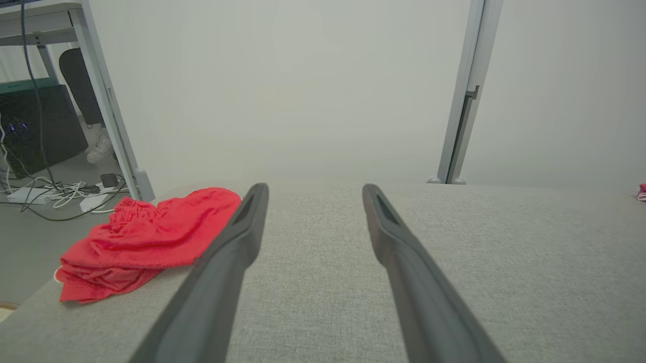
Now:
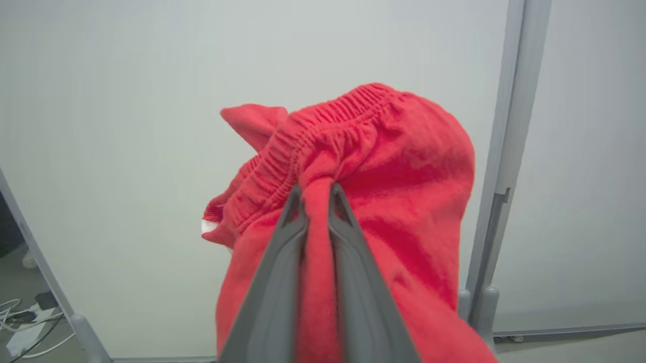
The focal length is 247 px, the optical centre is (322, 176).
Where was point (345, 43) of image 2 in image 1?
out of view
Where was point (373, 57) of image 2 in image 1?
out of view
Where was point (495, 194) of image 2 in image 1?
[467, 93]
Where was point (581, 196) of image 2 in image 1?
[543, 101]
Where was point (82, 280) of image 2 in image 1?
[149, 139]
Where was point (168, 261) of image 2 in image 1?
[212, 126]
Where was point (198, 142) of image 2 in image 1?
[240, 28]
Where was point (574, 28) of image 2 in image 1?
out of view
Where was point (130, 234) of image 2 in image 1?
[187, 102]
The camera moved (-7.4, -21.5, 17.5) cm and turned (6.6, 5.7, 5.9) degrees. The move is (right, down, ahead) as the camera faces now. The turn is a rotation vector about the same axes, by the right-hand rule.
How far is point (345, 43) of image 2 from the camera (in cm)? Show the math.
Match in image 1: out of view, so can't triangulate
Depth ≈ 40.2 cm
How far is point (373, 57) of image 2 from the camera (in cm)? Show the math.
Match in image 1: out of view, so can't triangulate
Depth ≈ 40.9 cm
